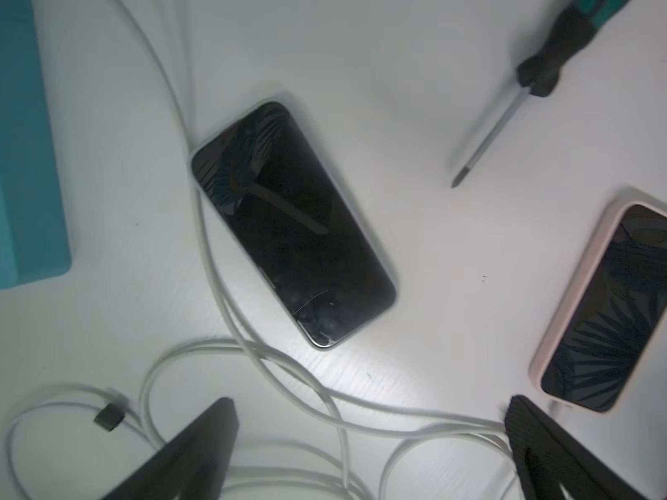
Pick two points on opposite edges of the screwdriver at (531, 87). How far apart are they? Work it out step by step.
Real size ≈ 2.1 cm
Opposite edges: (517, 74), (543, 97)
Size in pixels = √((543 − 517)² + (97 − 74)²) = 35 px
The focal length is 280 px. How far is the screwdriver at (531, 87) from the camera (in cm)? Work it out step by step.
Distance = focal length × real size / size in pixels = 280 × 2.1 / 35 = 16.8 cm
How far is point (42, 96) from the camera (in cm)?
16.4
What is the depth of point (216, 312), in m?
0.195
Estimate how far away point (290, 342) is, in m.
0.203
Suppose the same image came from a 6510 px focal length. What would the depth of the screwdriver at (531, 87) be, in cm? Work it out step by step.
Distance = focal length × real size / size in pixels = 6510 × 2.1 / 35 = 390.6 cm
